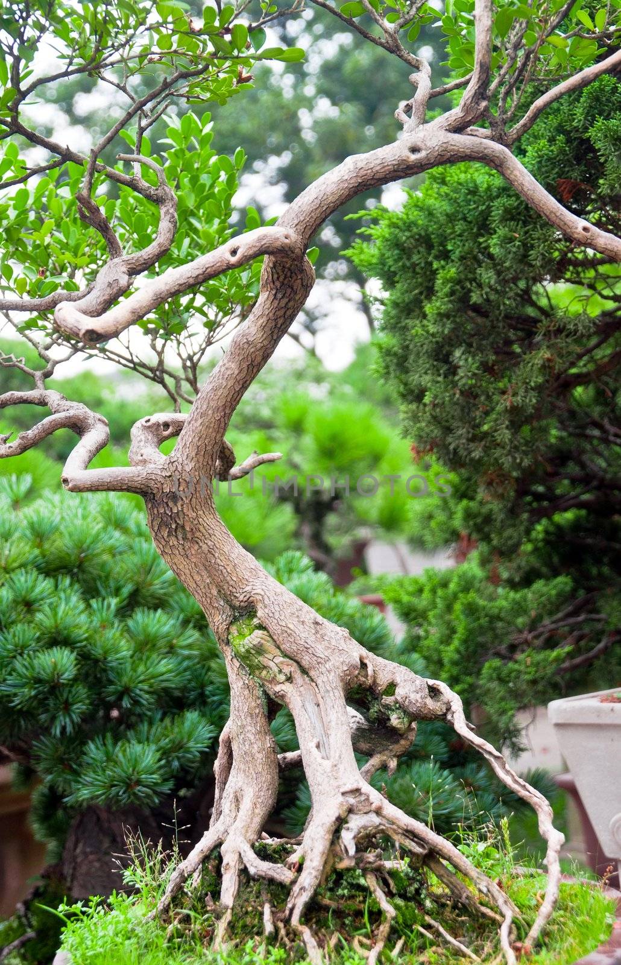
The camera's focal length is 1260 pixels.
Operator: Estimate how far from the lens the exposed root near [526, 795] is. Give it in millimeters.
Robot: It's about 1218 mm away.
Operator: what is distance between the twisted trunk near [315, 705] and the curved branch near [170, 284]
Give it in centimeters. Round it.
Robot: Looks like 45 cm.
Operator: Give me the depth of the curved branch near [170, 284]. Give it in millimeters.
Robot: It's about 1143 mm away.
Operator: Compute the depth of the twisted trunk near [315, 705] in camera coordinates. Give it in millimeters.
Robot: 1286 mm or so.
